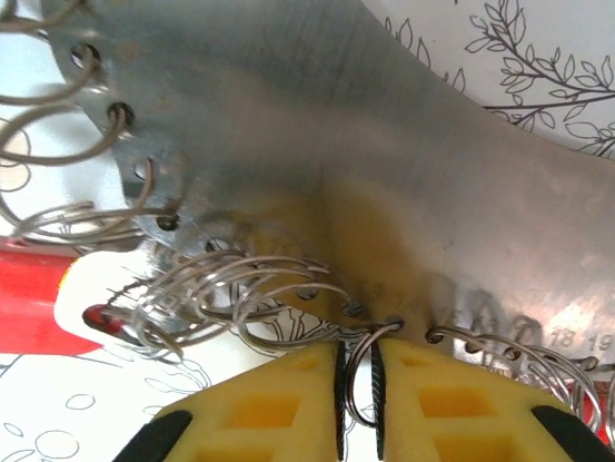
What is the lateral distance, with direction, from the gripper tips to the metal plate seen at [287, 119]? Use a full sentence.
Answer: For the fingers to line up with the metal plate seen at [287, 119], the hand should shift 13 millimeters to the left.
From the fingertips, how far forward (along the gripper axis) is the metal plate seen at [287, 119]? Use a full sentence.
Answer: To be level with the metal plate seen at [287, 119], the gripper must still advance 5 millimeters.
